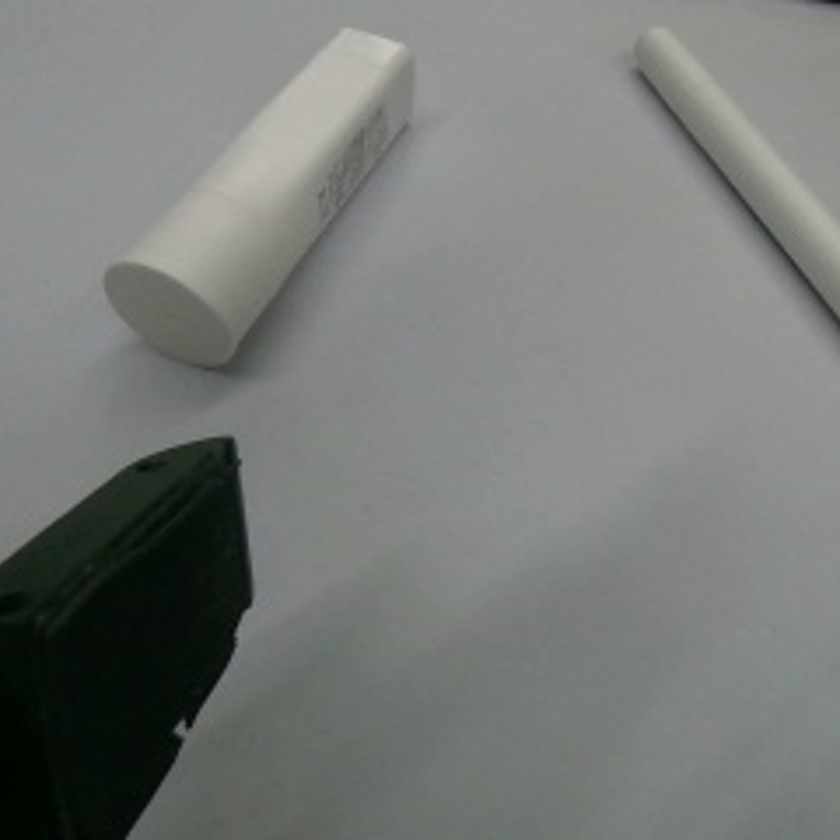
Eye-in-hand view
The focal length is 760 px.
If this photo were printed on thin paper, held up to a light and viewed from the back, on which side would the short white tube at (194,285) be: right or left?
right
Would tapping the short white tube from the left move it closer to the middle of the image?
yes
